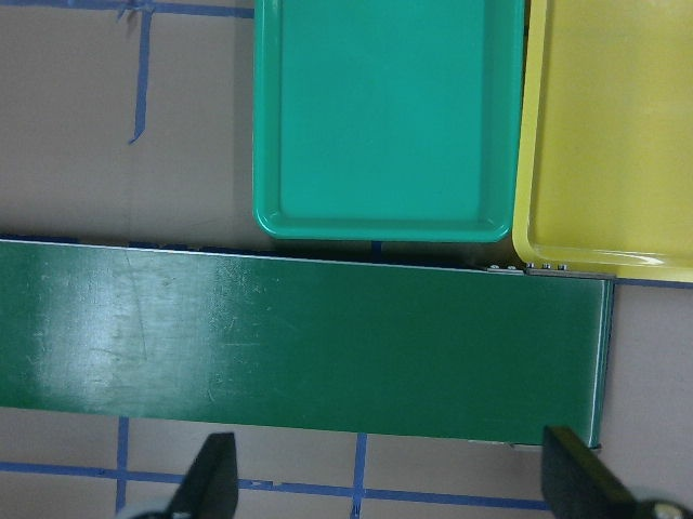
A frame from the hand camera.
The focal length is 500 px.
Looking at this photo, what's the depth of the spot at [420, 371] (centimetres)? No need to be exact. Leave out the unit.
44

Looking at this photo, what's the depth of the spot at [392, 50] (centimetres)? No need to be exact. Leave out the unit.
49

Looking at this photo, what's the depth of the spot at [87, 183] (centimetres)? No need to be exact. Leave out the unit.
51

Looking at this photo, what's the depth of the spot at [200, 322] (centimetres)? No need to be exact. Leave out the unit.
45

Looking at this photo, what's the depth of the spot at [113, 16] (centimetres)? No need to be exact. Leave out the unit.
50

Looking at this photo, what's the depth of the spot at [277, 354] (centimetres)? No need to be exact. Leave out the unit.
45

